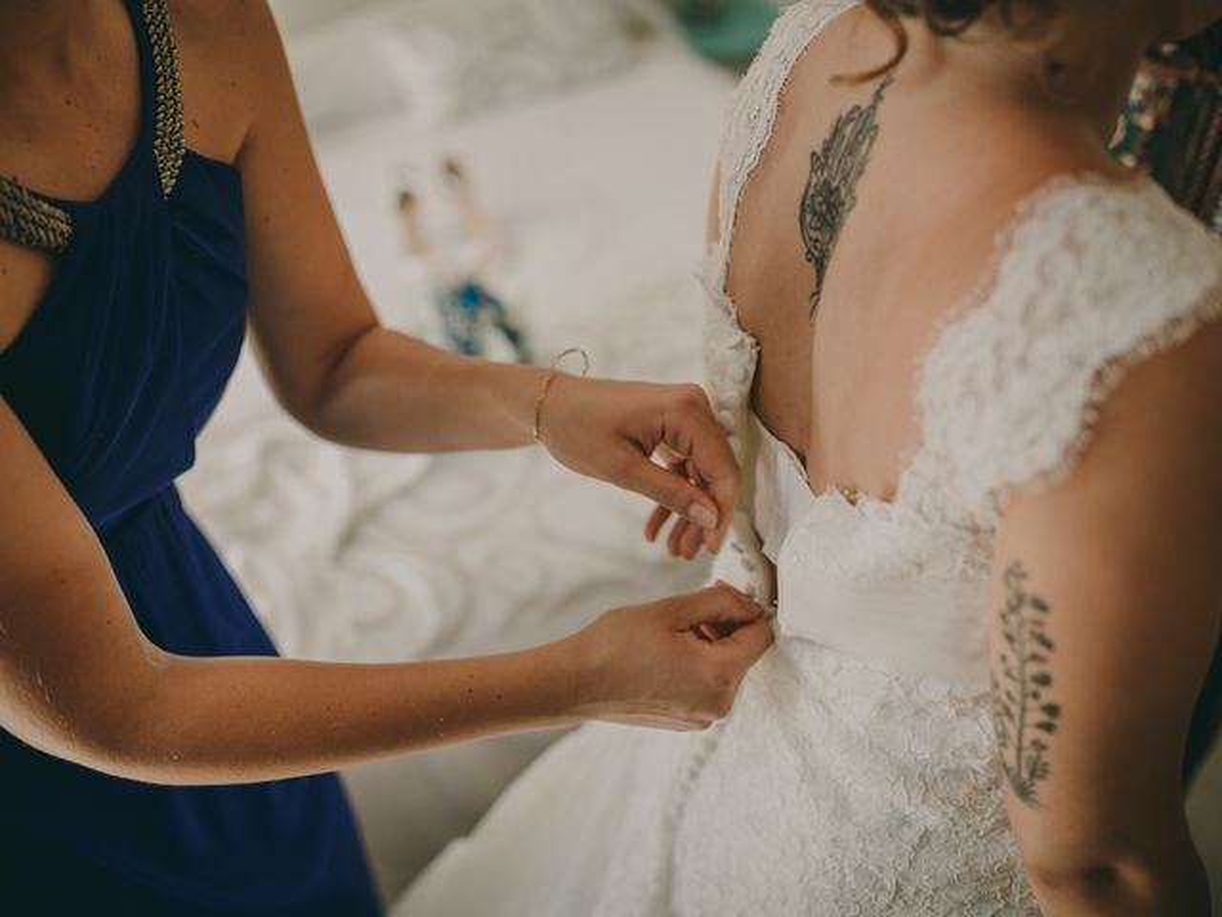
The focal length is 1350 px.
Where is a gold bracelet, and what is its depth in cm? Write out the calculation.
Pixel: (552, 379)
Opposite edges: (535, 440), (577, 348)
Apparent size = sqrt((577 - 535)^2 + (440 - 348)^2) = 101 px
True size ≈ 6.5 cm
Distance = focal length * true size / apparent size = 1350 * 6.5 / 101 = 86.9 cm
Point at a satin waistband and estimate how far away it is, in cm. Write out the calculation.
Pixel: (862, 604)
Opposite edges: (755, 497), (984, 686)
Apparent size = sqrt((984 - 755)^2 + (686 - 497)^2) = 297 px
True size ≈ 15.3 cm
Distance = focal length * true size / apparent size = 1350 * 15.3 / 297 = 69.5 cm
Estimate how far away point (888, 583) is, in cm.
67.1
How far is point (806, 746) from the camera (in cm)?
77.7
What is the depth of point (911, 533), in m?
0.65
